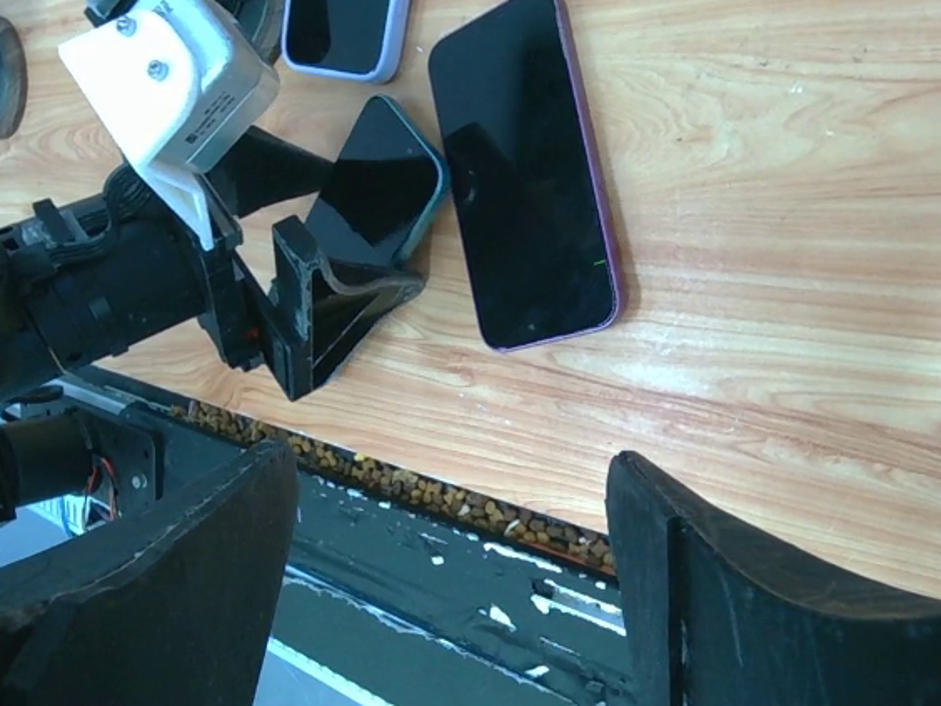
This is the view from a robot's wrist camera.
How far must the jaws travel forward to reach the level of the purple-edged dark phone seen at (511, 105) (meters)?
0.203

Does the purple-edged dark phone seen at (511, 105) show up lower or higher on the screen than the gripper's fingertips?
higher

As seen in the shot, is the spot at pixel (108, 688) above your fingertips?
no

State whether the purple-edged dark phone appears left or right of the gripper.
right

